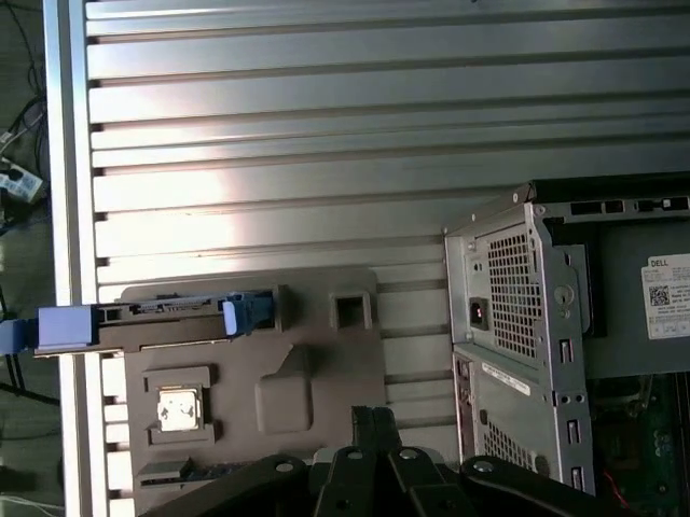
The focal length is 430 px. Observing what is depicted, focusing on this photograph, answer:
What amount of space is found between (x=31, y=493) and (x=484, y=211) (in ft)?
4.75

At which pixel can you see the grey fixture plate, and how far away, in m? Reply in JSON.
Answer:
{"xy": [323, 372], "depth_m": 0.364}

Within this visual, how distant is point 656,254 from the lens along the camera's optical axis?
0.719ft

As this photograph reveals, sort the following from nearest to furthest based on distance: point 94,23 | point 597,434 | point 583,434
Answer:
point 583,434 → point 597,434 → point 94,23

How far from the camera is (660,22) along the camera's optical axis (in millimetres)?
393

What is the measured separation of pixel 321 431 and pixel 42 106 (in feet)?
4.28

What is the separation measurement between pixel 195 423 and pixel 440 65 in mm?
376

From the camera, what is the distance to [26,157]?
1.18 meters

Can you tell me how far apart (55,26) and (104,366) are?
0.30 meters

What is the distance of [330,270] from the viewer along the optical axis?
37.3cm

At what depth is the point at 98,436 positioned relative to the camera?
36.0cm

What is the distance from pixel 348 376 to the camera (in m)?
0.36

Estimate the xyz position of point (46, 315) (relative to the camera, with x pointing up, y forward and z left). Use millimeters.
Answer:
(-25, 209, 148)

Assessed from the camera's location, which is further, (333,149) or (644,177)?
(333,149)

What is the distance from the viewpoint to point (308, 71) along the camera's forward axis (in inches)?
15.05

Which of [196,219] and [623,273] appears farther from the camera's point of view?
[196,219]

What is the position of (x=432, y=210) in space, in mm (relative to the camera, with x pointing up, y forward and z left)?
(48, 378, -78)

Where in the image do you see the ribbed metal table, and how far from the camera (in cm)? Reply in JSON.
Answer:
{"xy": [323, 163], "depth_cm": 37.8}

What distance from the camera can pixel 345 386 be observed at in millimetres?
364

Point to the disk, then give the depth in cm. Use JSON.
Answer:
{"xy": [163, 315], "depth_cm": 21.5}
